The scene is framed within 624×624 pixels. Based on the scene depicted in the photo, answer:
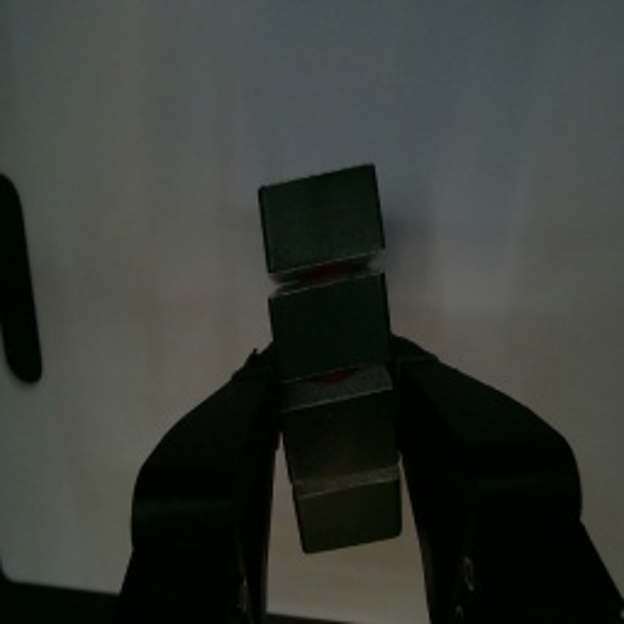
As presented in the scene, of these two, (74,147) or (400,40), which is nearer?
(400,40)

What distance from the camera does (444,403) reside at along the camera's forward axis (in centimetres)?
9.0

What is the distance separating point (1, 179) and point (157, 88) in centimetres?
8.8

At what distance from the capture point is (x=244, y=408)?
9.4 centimetres

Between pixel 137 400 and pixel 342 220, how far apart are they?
0.486 feet

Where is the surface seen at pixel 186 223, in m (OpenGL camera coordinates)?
(-0.060, 0.032, -0.179)

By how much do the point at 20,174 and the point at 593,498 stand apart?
0.984 ft

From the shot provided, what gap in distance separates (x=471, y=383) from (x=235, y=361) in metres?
0.120

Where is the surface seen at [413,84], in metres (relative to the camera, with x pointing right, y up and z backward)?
(0.041, 0.071, -0.157)

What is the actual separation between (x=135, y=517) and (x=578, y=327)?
18.0 centimetres

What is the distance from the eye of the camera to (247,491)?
0.080 meters

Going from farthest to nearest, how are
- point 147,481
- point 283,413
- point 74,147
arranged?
point 74,147 → point 283,413 → point 147,481

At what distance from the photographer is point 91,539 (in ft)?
0.710

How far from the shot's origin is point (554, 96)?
152 mm

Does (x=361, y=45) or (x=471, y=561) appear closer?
(x=471, y=561)

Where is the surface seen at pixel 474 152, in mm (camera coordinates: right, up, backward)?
(67, 51, -159)

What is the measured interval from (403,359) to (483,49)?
10.5 centimetres

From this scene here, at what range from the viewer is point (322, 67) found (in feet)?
0.526

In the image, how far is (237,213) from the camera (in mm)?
175

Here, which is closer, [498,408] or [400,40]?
[498,408]

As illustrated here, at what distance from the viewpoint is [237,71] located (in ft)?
0.540

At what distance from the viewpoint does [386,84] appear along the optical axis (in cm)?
15.9

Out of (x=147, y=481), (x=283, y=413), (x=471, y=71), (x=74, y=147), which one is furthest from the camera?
(x=74, y=147)
